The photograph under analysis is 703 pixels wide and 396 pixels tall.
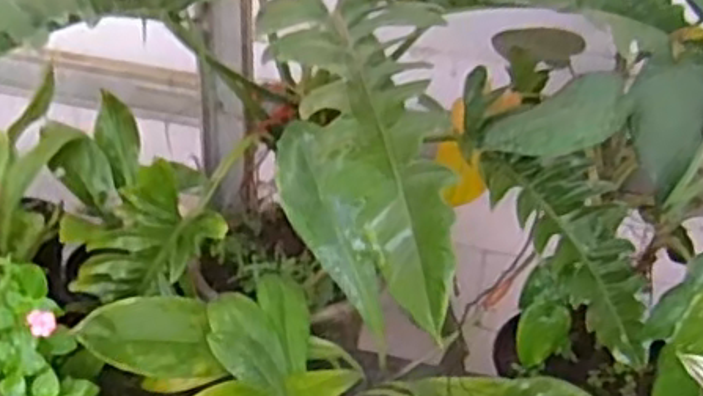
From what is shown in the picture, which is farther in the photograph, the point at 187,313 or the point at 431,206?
the point at 187,313

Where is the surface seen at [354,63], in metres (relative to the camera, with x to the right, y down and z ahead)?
(0.006, -0.130, 0.873)

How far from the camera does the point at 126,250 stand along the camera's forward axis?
1.170m

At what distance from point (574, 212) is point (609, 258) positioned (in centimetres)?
6.7

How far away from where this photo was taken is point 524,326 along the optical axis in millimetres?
1112

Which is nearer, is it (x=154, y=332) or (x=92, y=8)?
(x=92, y=8)

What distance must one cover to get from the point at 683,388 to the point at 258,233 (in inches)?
26.33

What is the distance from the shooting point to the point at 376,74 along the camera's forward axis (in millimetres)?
840

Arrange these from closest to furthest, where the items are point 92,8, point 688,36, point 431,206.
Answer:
point 431,206
point 92,8
point 688,36

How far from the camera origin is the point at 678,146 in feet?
3.274

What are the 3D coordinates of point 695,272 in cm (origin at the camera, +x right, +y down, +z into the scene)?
(32.8, 7.0, 80.1)

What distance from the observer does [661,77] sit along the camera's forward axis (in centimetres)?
99.9

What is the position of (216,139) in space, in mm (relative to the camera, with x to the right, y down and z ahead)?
(-197, -85, 1346)

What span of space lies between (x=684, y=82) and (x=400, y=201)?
0.448 m

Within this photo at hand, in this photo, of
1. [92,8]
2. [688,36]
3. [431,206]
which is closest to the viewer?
[431,206]

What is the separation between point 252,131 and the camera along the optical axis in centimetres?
131.0

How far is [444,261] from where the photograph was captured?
0.708 m

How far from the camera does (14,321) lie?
3.215 feet

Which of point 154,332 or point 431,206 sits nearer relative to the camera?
point 431,206

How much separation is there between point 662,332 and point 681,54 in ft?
1.162

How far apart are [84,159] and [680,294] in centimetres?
83.8

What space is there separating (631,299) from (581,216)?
113 millimetres

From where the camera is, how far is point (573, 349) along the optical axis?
115.3cm
